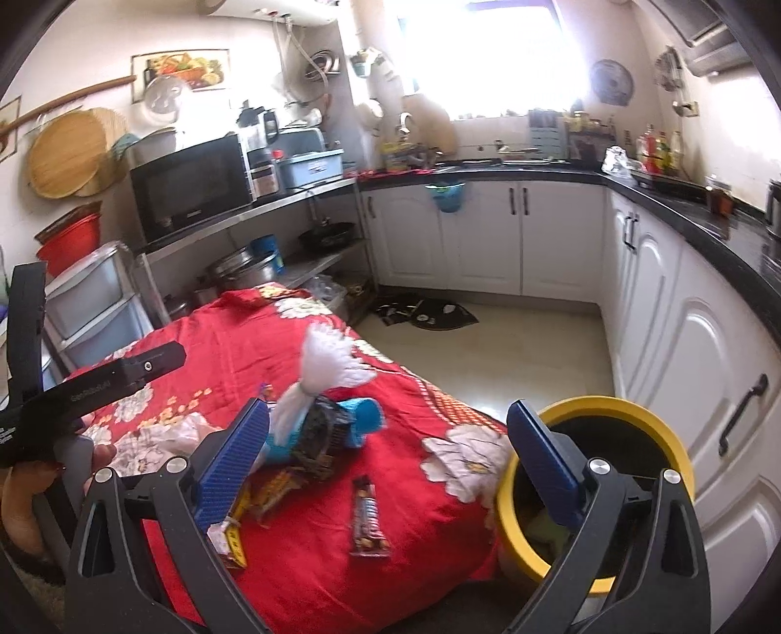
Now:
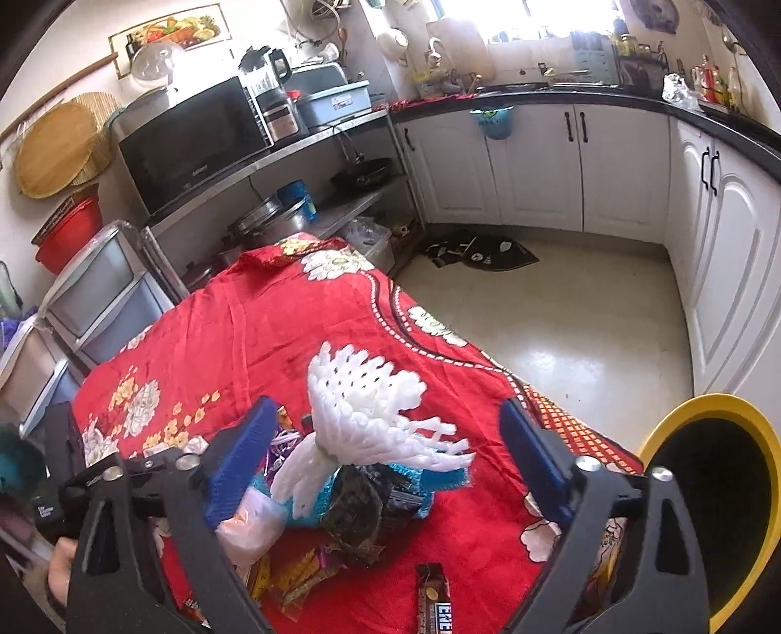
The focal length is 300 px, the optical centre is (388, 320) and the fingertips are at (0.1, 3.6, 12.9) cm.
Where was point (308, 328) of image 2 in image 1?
[283, 349]
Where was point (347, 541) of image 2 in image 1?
[309, 456]
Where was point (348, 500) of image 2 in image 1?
[312, 424]
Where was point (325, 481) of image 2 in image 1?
[300, 413]
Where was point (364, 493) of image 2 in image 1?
[322, 417]
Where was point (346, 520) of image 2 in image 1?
[310, 438]
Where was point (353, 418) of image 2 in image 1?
[324, 346]
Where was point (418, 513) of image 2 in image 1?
[353, 439]
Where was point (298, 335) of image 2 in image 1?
[275, 352]
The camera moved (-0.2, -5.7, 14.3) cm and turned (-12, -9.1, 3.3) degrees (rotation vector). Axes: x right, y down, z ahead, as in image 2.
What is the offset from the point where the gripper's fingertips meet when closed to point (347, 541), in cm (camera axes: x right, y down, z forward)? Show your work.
Match in image 1: (309, 456)
Lens distortion: too large to triangulate
Estimated depth ≈ 14.2 cm
Right of the camera ≈ -2.4 cm
Down from the camera ≈ 13.1 cm
From the fingertips = (right, down, depth) - fingertips = (-2.4, 13.1, 14.2) - (0.1, 3.6, 12.9) = (-2.5, 9.5, 1.3) cm
Between the fingers? no
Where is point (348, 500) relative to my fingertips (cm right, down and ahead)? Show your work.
Match in image 1: (312, 424)
Lens distortion: too large to triangulate
Estimated depth ≈ 14.3 cm
Right of the camera ≈ -2.2 cm
Down from the camera ≈ 9.9 cm
From the fingertips = (right, down, depth) - fingertips = (-2.2, 9.9, 14.3) - (0.1, 3.6, 12.9) = (-2.3, 6.3, 1.4) cm
Between the fingers? no
